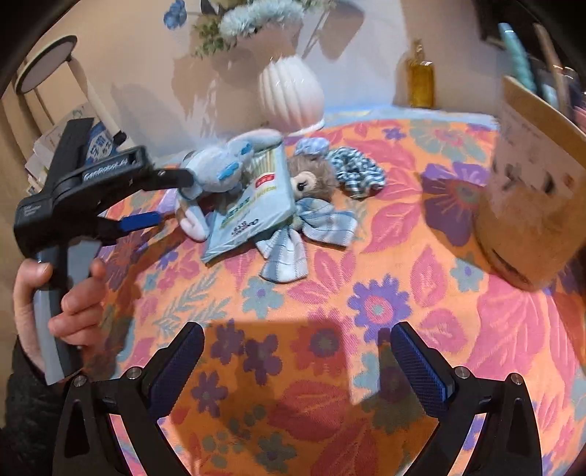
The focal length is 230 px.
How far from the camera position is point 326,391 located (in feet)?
0.357

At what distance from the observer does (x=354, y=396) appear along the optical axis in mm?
103

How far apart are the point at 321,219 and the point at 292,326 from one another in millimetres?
79

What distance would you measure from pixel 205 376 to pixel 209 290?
0.069m

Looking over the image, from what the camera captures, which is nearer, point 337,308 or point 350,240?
point 337,308

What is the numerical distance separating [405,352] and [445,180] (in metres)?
0.166

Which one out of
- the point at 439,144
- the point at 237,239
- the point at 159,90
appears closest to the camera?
the point at 237,239

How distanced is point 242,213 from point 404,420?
0.626 ft

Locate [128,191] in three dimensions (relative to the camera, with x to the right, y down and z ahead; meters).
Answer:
(-0.133, -0.054, 0.137)

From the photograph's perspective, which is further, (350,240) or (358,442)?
(350,240)

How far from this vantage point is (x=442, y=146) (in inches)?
7.59

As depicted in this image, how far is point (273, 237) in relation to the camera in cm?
16.6

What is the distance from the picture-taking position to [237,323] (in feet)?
0.486

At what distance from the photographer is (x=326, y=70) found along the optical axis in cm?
27.8

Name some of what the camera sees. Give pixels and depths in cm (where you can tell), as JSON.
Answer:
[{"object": "cardboard container", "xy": [526, 204]}, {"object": "blue checked scrunchie", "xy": [355, 168], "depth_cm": 18.2}, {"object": "white ribbed vase", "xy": [289, 90], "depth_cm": 22.5}, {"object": "small brown bear", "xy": [314, 177], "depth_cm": 16.9}, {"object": "blue plaid bow", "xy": [311, 224], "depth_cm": 16.5}, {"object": "amber bottle", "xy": [420, 73]}]

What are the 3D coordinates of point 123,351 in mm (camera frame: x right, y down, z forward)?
(-169, 91, 159)

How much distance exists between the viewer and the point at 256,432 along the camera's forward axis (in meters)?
0.102

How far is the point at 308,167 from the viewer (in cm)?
16.9
